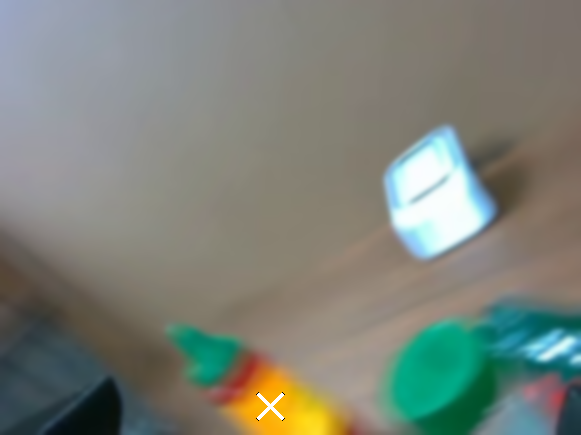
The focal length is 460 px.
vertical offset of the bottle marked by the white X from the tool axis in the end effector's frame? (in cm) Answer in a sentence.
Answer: Offset is 16.6 centimeters down.
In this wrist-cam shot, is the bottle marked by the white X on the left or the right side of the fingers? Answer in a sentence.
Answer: For the bottle marked by the white X, it's left.
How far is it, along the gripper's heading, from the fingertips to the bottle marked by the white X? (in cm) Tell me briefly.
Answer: Roughly 16.5 centimeters ahead of the tips.
